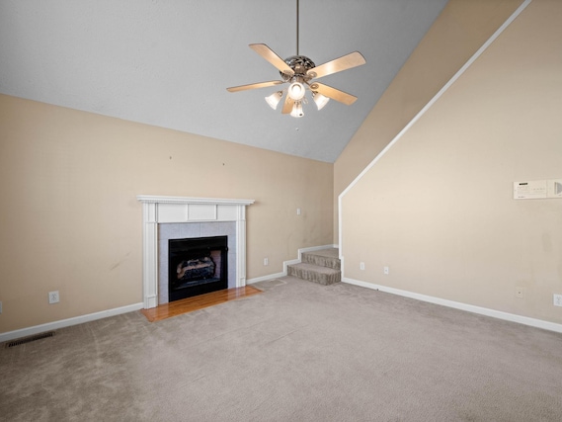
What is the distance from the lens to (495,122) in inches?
119

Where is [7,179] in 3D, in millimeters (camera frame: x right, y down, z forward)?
(-2847, -331, 2819)

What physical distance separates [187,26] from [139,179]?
1.97 metres

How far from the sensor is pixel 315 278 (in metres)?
4.71

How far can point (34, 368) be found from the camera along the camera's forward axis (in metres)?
2.30

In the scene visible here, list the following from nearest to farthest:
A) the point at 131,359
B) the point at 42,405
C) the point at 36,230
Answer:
1. the point at 42,405
2. the point at 131,359
3. the point at 36,230

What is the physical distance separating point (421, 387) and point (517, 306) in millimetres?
2033

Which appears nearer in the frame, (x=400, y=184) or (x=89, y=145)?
(x=89, y=145)

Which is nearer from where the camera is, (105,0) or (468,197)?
(105,0)

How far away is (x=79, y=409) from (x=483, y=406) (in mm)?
2731

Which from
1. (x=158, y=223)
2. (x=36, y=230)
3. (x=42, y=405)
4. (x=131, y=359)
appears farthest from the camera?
(x=158, y=223)

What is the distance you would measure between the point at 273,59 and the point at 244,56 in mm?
1549

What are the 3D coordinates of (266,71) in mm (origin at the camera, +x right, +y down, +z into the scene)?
(-191, -1912, 3504)

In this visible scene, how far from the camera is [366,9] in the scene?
11.5 feet

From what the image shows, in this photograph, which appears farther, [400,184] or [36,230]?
[400,184]

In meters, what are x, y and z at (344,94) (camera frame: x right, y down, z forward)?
(0.61, -1.10, 2.38)

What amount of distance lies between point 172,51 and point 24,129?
1.80 metres

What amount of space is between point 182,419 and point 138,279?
2.34 meters

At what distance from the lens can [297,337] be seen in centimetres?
268

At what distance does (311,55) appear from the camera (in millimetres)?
3673

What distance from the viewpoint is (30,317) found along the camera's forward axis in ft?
9.59

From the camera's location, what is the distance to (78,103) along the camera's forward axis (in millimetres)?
3105

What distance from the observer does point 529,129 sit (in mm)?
2794
